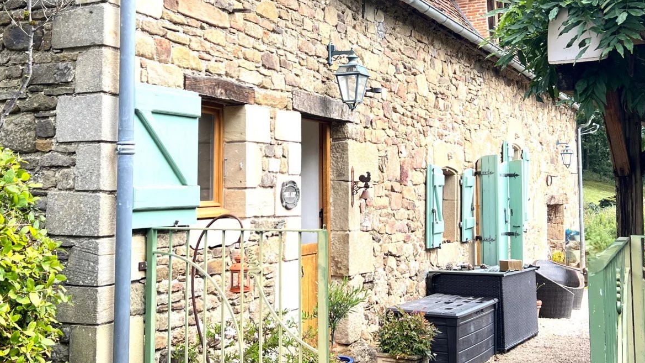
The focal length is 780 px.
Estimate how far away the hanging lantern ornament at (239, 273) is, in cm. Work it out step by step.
Endpoints: (239, 252), (239, 294)
True size ~ 28.6 cm
Size in the image = 294 - 252 = 42 px
Depth = focal length * true size / size in the image = 780 * 28.6 / 42 = 531.1 cm
